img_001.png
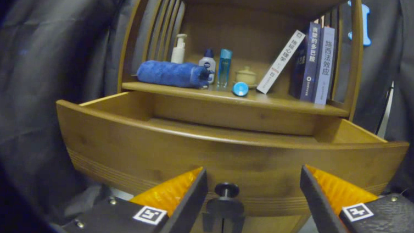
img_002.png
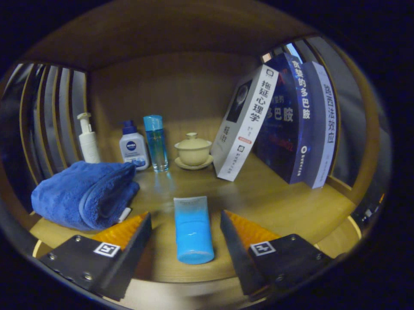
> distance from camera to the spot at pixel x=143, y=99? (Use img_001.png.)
About 17.5 inches
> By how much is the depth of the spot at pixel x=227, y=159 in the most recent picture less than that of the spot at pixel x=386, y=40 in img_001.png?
11.6 inches
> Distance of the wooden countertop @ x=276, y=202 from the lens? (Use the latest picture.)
About 7.0 inches
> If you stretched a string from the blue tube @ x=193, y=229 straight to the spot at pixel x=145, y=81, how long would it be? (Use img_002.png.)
About 15.3 inches
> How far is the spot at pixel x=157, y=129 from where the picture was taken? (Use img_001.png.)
About 7.1 inches
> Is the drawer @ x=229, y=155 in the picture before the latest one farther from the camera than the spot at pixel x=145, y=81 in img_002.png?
No
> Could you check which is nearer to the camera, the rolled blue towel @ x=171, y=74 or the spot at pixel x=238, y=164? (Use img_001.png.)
The spot at pixel x=238, y=164
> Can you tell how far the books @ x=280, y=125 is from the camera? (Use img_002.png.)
About 9.3 inches
